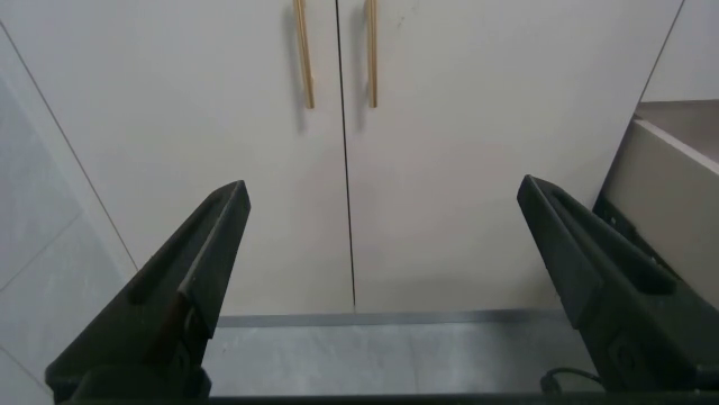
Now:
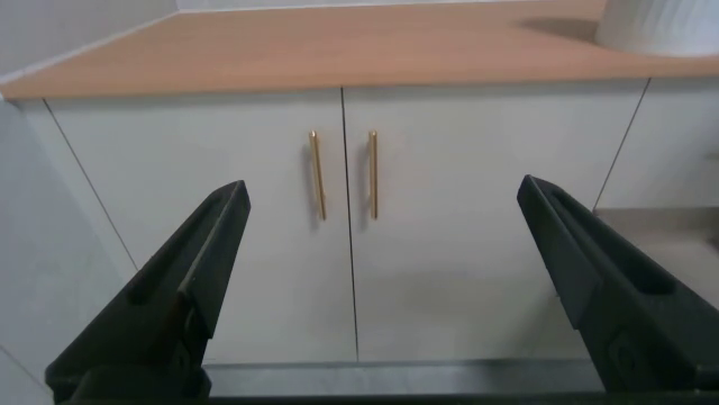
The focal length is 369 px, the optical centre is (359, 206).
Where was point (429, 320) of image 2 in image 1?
[436, 259]
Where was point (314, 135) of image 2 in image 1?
out of view
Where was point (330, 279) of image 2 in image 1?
[322, 202]
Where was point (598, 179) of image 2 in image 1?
[642, 61]
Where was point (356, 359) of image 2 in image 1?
[353, 311]
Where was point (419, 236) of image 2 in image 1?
[426, 142]
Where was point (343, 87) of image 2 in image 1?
out of view
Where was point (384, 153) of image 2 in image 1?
[385, 18]
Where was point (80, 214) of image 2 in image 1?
[19, 108]
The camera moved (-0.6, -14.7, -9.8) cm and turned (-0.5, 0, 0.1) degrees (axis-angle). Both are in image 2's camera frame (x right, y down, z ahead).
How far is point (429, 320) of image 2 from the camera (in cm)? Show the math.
In image 1: (436, 259)
Lens distortion: small
Corrected for the turn = (436, 259) rotated by (0.5, 0, -0.1) degrees = (436, 256)
Shift in y = 256 - 320 = -64 px
Pixels from centre = 256 - 206 = 50 px
Depth = (focal length * move down - pixels from centre * move ahead) / shift = (369 * (-14.7) - 50 * (-9.8)) / (-64) = (-5424.3 - (-490)) / (-64) = -4934.3 / (-64) = 77.1 cm
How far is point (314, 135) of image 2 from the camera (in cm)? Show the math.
In image 1: out of view, so can't triangulate
Estimated depth: about 47.8 cm
